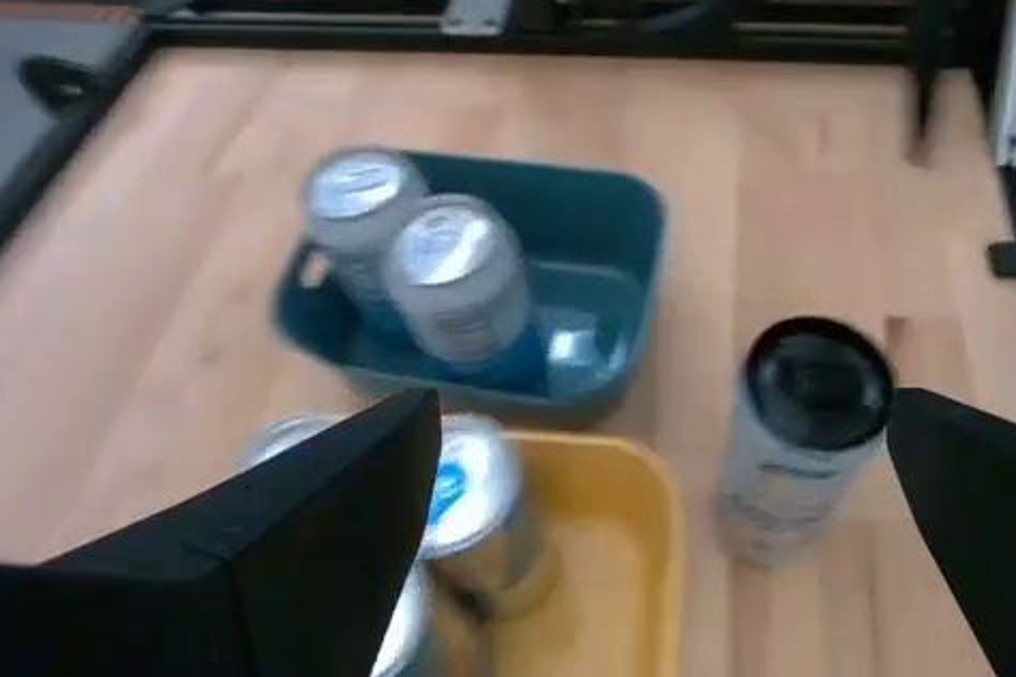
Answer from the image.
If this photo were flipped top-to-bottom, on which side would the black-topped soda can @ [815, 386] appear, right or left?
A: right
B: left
A: right
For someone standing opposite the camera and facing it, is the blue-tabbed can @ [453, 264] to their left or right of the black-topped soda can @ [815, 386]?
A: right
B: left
A: right
